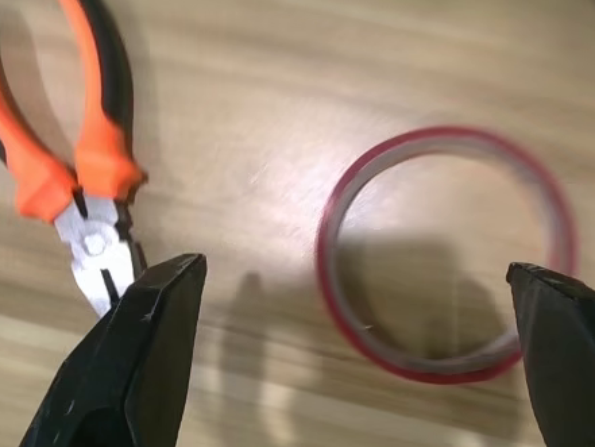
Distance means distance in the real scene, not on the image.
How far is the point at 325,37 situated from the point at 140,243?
0.10 m

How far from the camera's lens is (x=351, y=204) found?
0.19 metres

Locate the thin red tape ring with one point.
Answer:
(337, 293)

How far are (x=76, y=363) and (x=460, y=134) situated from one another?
148mm

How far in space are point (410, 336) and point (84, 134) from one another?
0.439ft

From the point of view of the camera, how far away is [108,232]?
7.30 inches

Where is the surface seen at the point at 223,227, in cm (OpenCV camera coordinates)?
(-2.7, 0.1, 19.2)

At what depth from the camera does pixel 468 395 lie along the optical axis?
0.602 feet

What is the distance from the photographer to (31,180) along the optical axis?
185 mm

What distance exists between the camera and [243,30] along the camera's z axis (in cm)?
19.6

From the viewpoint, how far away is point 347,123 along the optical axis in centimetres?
19.1

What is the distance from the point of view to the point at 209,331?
0.19 meters

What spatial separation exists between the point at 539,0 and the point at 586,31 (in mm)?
20

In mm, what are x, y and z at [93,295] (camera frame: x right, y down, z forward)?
(-71, 25, 186)

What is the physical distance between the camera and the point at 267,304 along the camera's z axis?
0.19 metres
